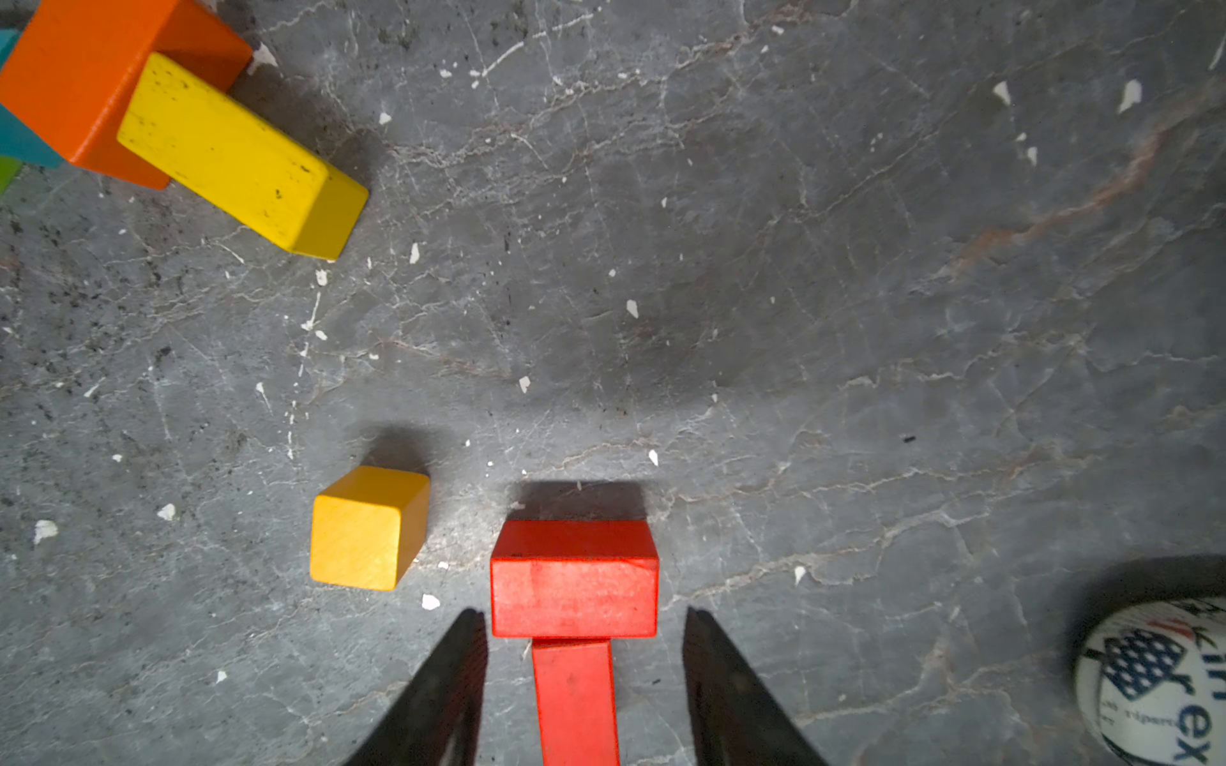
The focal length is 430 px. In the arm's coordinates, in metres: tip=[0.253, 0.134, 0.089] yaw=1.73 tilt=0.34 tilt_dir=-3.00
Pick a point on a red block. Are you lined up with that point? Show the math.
Red block: at (572, 572)
Spot straight below the gripper: (597, 489)
Error right in the image ≈ -0.009 m
Error up in the image ≈ -0.018 m
Image right, in the arm's axes = (cos(yaw), sin(yaw)) = (cos(1.73), sin(1.73)) = (-0.159, 0.987)
Image up, in the arm's axes = (-sin(yaw), cos(yaw)) = (-0.987, -0.159)
Move = error right × image right + error up × image up = -0.009 × (-0.159, 0.987) + (-0.018) × (-0.987, -0.159) = (0.019, -0.006) m
New position = tip + move = (0.253, 0.134) + (0.019, -0.006) = (0.272, 0.128) m
Length of the move = √(0.019² + (-0.006)²) = 0.01992 m
Lined up (within 0.02 m)? 0.01992 < 0.02, so yes
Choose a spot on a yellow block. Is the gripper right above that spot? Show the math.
Yellow block: at (185, 129)
Spot straight below the gripper: (597, 489)
Error right in the image ≈ -0.124 m
Error up in the image ≈ 0.116 m
Image right, in the arm's axes = (cos(yaw), sin(yaw)) = (cos(1.73), sin(1.73)) = (-0.159, 0.987)
Image up, in the arm's axes = (-sin(yaw), cos(yaw)) = (-0.987, -0.159)
Move = error right × image right + error up × image up = -0.124 × (-0.159, 0.987) + 0.116 × (-0.987, -0.159) = (-0.095, -0.141) m
New position = tip + move = (0.253, 0.134) + (-0.095, -0.141) = (0.158, -0.007) m
Length of the move = √((-0.095)² + (-0.141)²) = 0.170 m
Lined up (within 0.02 m)? 0.170 ≥ 0.02, so no
